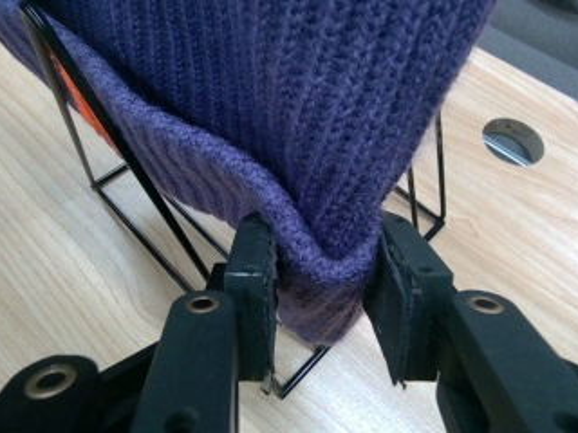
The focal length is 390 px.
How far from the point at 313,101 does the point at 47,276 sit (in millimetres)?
232

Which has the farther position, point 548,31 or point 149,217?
point 548,31

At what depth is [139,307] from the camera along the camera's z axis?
0.236m

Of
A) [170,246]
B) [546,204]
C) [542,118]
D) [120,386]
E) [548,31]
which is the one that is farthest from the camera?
[548,31]

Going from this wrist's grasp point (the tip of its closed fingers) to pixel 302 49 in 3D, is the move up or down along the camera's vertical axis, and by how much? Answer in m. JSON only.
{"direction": "up", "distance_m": 0.039}

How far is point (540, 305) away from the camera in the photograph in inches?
9.73

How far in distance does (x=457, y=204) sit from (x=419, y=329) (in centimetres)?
23.2

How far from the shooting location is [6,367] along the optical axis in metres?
0.216

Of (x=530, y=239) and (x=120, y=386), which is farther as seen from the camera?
(x=530, y=239)

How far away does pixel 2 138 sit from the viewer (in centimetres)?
29.4

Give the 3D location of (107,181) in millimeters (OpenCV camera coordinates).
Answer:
(-129, -25, 278)

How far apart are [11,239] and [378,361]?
244 mm

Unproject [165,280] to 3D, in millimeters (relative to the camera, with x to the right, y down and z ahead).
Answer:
(-77, 40, 245)

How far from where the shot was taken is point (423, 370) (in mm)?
75

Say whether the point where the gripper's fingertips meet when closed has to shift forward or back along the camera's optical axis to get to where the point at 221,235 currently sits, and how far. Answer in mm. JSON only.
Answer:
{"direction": "forward", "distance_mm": 148}

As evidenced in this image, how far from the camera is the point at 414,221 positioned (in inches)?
10.52

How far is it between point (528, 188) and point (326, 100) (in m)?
0.274

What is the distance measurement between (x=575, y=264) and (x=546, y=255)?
0.063ft

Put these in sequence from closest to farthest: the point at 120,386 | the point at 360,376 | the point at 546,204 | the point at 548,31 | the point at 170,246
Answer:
the point at 120,386, the point at 360,376, the point at 170,246, the point at 546,204, the point at 548,31

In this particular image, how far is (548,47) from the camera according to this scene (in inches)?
50.80

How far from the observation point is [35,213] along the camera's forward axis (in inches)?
10.37

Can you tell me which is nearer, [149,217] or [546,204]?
[149,217]

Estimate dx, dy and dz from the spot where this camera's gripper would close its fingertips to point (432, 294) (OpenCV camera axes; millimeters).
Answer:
(18, 8, -39)

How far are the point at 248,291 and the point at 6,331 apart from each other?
0.228 metres

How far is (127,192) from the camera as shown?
0.901ft

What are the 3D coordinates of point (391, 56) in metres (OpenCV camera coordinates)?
(0.018, -0.029, 0.071)

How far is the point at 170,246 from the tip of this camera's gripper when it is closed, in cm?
16.7
